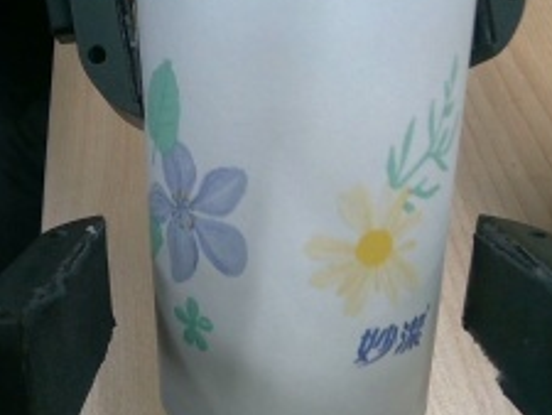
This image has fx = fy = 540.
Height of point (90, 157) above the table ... 0.000 m
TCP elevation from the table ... 0.094 m
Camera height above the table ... 0.195 m
